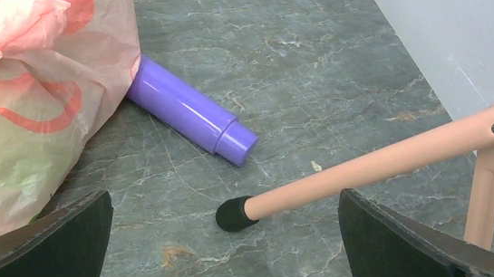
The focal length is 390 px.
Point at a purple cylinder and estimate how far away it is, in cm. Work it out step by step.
Position in the image: (167, 97)
Edge pixels: (136, 76), (249, 152)
Size in the image = √((249 − 136)² + (152 − 76)²) = 136 px
True size ≈ 9.6 cm
Distance = focal length × true size / size in the image = 390 × 9.6 / 136 = 27.5 cm
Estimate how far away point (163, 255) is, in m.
0.228
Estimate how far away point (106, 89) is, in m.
0.245
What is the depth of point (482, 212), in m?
0.170
